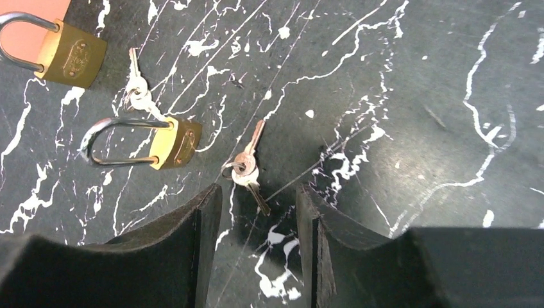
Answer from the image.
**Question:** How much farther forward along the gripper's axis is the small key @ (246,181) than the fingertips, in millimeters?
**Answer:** 13 millimeters

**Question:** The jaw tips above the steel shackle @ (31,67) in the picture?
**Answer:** No

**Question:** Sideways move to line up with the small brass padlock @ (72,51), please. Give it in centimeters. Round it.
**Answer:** Left by 11 centimeters

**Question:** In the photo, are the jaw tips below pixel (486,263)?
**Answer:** No

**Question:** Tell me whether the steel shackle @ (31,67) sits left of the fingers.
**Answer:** Yes

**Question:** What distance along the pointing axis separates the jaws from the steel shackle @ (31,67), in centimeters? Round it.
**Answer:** 6 centimeters

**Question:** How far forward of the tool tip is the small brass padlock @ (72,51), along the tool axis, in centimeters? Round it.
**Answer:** 8 centimeters

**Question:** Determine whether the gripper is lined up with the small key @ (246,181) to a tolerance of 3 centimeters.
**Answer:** Yes

